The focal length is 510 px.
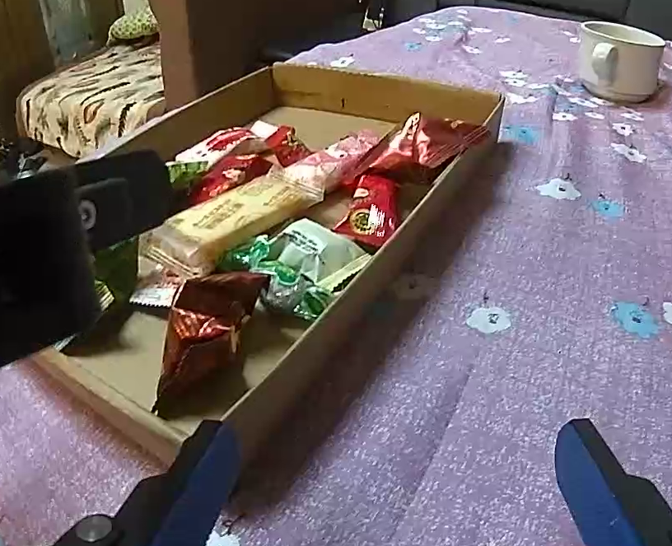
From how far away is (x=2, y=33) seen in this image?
222.0 cm

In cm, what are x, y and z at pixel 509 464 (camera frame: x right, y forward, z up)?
(5.8, 15.6, -6.5)

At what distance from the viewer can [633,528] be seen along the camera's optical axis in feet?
0.214

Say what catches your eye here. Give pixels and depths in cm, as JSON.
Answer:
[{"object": "tray", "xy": [373, 280], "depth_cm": 19.9}]

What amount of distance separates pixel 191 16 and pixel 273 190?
47.49 inches

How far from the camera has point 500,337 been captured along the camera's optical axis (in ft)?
0.661

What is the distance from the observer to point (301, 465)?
163 millimetres

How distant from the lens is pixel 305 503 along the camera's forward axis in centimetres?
15.0

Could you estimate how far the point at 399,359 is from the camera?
0.649 ft

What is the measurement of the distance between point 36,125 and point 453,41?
7.693 feet

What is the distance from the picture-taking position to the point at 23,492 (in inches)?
6.07

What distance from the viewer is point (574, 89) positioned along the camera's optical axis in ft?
1.380

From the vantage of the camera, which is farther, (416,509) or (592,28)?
(592,28)

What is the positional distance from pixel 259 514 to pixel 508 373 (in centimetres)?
10.7

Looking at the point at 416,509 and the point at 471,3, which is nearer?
the point at 416,509

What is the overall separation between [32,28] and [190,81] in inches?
77.95

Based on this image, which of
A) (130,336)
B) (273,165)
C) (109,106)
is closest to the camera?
(130,336)

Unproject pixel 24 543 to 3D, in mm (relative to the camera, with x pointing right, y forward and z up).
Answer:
(-115, 137, -93)
